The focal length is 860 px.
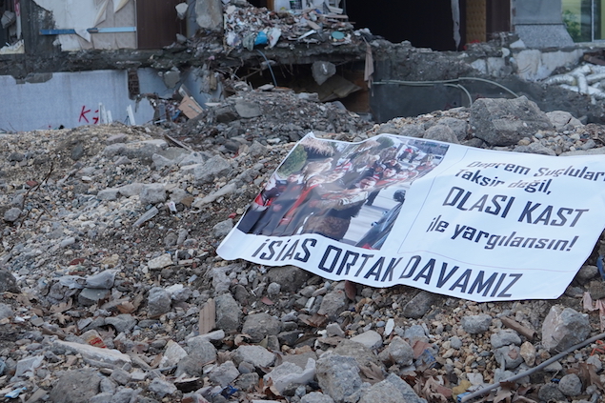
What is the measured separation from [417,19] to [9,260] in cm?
1629

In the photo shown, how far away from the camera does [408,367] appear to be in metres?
4.63

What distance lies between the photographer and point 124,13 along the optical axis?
15.8 m

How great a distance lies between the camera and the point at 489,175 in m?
5.41

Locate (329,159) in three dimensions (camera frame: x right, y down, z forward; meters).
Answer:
(0.20, -0.31, 6.36)

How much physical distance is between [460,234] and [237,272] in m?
1.55

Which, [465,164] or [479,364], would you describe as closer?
[479,364]

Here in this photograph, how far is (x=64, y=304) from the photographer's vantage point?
571 centimetres

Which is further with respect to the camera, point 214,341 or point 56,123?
point 56,123

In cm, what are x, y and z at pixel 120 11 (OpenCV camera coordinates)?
(-335, -349, 1576)

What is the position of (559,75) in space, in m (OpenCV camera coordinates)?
(5.35, -2.62, 17.88)

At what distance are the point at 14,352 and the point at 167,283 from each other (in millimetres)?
1365

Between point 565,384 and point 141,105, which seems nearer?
point 565,384

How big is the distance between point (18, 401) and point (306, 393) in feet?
4.67

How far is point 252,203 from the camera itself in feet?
20.8

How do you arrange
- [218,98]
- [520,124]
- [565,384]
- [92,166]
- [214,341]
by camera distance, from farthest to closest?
[218,98] → [92,166] → [520,124] → [214,341] → [565,384]

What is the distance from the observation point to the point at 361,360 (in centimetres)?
462

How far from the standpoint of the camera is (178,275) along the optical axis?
6.01 meters

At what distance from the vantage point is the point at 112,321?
214 inches

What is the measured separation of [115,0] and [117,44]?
798 mm

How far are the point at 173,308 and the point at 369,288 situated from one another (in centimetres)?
132

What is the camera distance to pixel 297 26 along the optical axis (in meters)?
15.4

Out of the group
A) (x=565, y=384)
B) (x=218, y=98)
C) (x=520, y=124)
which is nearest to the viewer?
(x=565, y=384)
